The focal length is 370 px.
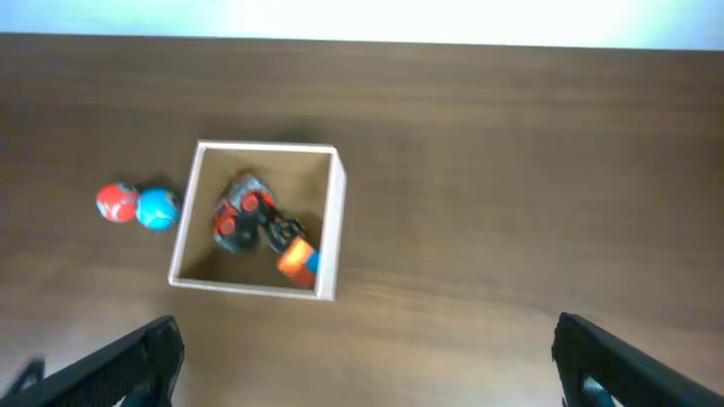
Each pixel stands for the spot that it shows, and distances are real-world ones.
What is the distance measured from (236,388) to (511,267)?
0.411 meters

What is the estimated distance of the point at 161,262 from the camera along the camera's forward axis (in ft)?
1.834

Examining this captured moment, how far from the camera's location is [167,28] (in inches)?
26.08

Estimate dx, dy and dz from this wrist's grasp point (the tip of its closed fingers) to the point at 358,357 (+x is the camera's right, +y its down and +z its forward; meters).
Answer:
(-0.001, 0.174, 0.397)

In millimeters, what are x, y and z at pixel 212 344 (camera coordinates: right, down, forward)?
(-207, 201, 516)

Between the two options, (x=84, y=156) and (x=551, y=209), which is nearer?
(x=551, y=209)

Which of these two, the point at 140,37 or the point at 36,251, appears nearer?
the point at 36,251

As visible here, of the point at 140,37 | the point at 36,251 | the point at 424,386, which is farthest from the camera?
the point at 140,37

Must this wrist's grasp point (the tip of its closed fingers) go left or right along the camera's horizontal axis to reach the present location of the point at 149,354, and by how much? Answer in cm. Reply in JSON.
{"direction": "left", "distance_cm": 4.6}

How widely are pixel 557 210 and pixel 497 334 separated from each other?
0.194 m

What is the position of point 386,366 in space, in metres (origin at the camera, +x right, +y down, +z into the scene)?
(0.037, 0.218, 0.485)

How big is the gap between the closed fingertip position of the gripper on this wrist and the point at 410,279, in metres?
0.431

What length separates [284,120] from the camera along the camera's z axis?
609mm

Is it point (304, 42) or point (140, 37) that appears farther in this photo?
point (140, 37)

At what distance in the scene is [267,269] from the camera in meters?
0.537

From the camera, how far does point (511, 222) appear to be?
0.523 meters

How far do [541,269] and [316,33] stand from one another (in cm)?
51.8

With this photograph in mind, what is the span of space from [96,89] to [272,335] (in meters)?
0.556

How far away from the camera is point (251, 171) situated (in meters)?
0.578

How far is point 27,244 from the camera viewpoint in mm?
591

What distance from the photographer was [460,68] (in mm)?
603

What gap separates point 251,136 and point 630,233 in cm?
58.2

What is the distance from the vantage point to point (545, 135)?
55.5cm

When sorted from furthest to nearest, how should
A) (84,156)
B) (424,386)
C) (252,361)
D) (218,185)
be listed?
(84,156)
(218,185)
(252,361)
(424,386)

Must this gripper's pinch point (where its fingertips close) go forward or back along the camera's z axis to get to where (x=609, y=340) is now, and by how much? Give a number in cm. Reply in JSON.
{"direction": "back", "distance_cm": 1.9}

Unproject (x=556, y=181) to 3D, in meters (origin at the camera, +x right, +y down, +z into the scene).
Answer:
(0.288, -0.030, 0.533)

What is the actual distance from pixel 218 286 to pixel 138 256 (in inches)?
8.58
